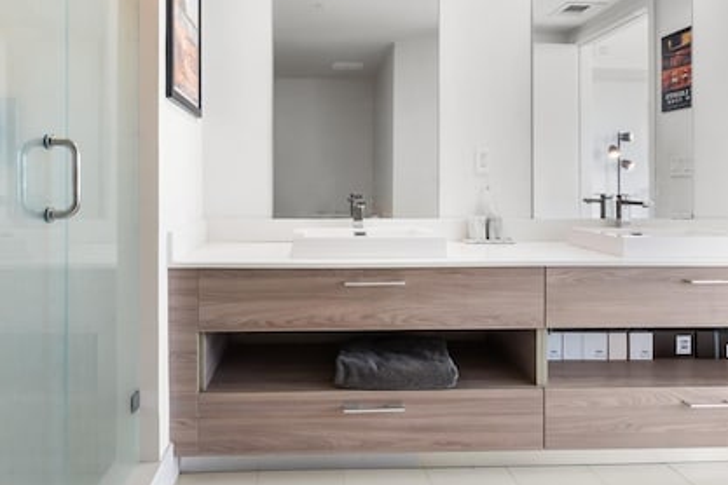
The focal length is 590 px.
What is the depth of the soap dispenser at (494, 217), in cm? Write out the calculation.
Edge pixels: (489, 185), (493, 241)
Actual size ≈ 23.6 cm
Size in the image = √((493 − 489)² + (241 − 185)²) = 56 px
Depth = focal length × actual size ÷ size in the image = 590 × 23.6 ÷ 56 = 248.6 cm
